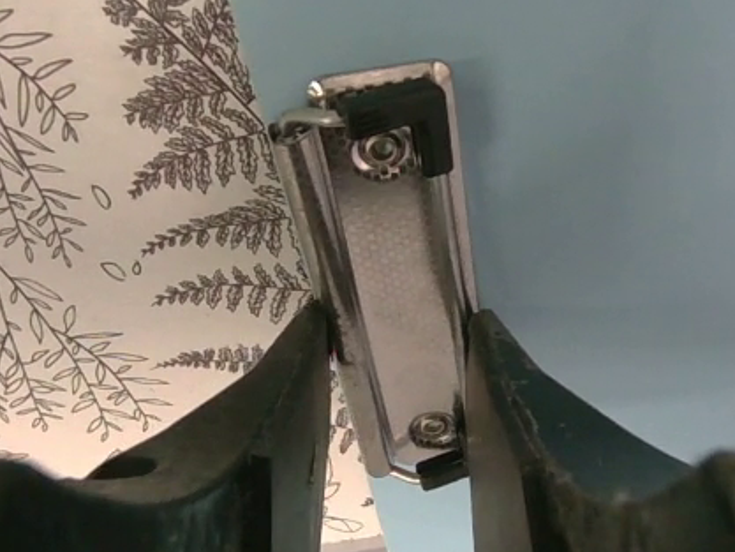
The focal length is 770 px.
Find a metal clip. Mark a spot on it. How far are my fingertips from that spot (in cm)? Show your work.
Where the fingertips would meet: pixel (397, 321), depth ~ 14.9 cm
Metal clip: pixel (365, 143), depth ~ 11.9 cm
Forward = object depth - fingertip depth = 11.9 - 14.9 = -3.0 cm
Right of the fingertips ~ -0.5 cm
Down from the fingertips ~ -3.1 cm
Distance = sqrt(forward**2 + right**2 + down**2) = sqrt((-3.0)**2 + (-0.5)**2 + (-3.1)**2) = 4.3 cm
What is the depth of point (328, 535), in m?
0.090
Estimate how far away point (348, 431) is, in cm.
16.8
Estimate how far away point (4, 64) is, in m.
0.115
